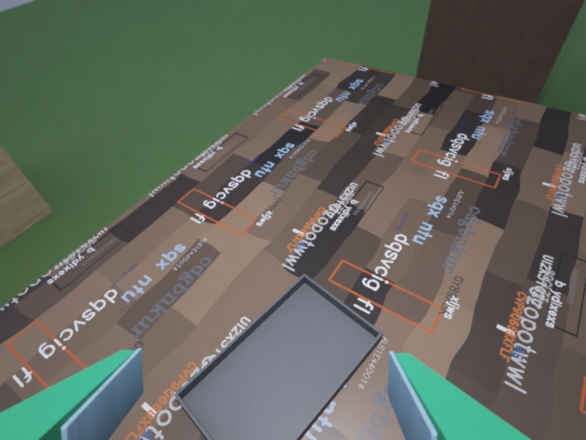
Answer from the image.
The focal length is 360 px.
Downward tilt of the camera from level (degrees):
47
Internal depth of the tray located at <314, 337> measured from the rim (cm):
1.4
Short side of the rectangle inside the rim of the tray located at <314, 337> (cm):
10.4
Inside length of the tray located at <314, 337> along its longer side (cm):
17.6
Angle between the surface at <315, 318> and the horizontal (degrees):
0
